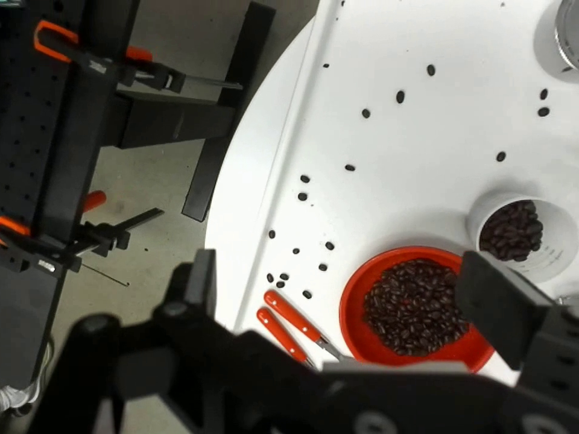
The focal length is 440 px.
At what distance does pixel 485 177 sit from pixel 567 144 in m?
0.082

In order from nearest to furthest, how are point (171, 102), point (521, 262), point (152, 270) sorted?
point (521, 262) → point (171, 102) → point (152, 270)

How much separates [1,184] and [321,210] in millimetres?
365

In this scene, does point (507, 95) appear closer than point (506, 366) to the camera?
Yes

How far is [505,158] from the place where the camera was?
49.7 centimetres

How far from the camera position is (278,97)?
1.725ft

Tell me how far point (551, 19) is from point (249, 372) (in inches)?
20.24

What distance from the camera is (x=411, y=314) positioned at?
0.545 m

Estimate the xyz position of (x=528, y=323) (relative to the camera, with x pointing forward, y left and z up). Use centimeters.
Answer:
(12.8, -6.5, -3.0)

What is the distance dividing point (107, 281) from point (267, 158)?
1.272 m

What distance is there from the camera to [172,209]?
147.4cm

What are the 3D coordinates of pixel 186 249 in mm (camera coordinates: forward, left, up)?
(1501, 358, -113)

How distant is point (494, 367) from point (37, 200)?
0.567m

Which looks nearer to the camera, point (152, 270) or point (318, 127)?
point (318, 127)

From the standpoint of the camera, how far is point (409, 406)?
0.090 meters

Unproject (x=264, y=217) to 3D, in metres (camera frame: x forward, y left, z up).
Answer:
(0.551, 0.032, -0.001)

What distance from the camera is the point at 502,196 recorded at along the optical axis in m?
0.474

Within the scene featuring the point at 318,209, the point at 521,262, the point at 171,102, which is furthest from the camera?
the point at 171,102

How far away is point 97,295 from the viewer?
161.6 centimetres

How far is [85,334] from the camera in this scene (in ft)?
0.333

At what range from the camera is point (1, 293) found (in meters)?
0.503

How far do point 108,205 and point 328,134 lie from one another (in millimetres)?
1206

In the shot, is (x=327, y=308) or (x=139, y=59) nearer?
(x=139, y=59)
